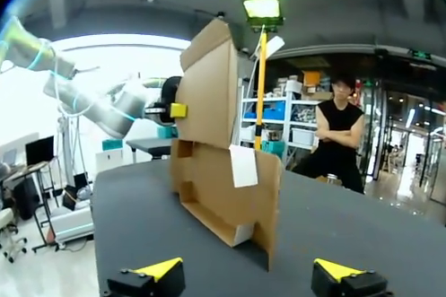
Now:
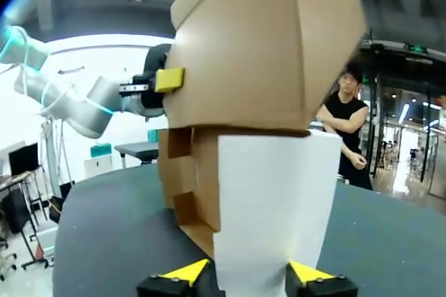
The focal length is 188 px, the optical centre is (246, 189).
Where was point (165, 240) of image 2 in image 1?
[173, 209]
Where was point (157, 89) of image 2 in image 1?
[171, 116]
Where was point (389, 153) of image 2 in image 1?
[394, 157]
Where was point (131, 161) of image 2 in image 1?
[142, 155]
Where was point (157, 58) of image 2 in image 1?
[170, 88]
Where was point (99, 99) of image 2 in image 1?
[124, 108]
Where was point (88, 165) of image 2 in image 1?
[99, 158]
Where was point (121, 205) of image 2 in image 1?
[142, 189]
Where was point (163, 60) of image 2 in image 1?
[175, 90]
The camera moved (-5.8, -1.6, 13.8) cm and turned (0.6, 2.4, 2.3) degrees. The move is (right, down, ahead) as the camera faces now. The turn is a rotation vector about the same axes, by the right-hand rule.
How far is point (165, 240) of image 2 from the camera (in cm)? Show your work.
In image 1: (173, 209)
Lens distortion: too large to triangulate
Depth by eye ≈ 22.7 cm
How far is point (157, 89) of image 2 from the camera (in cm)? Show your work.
In image 1: (171, 116)
Lens distortion: too large to triangulate
Depth by eye ≈ 16.8 cm
